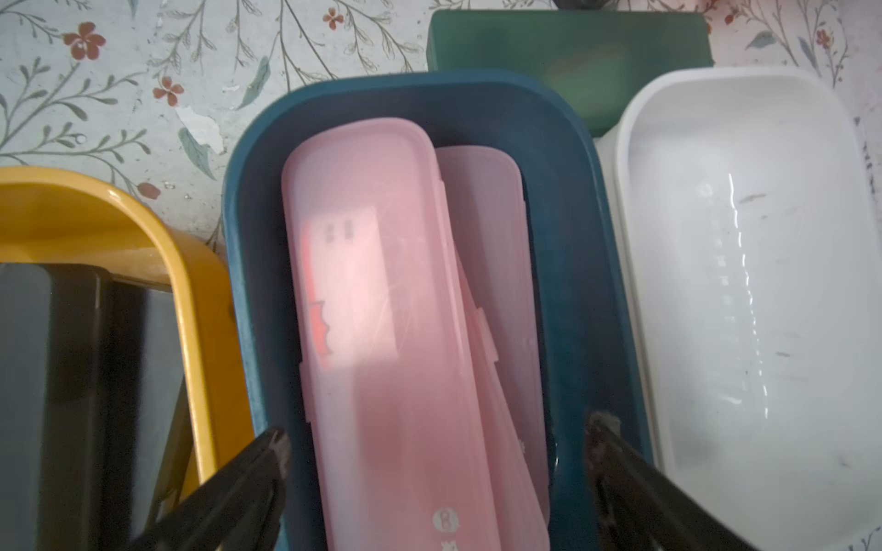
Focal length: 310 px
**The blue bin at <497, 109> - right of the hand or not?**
Yes.

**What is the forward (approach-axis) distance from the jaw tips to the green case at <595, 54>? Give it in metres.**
Still 0.188 metres.

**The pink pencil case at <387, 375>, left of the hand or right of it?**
Left for the pink pencil case at <387, 375>.

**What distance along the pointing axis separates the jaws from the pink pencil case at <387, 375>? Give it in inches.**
1.5 inches or so.

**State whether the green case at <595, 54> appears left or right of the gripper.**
From what I can see, right.

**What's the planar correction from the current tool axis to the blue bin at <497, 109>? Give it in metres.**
Shift 0.029 metres to the right and 0.086 metres up.

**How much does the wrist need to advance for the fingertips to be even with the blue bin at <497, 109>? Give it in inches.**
Approx. 4.4 inches.

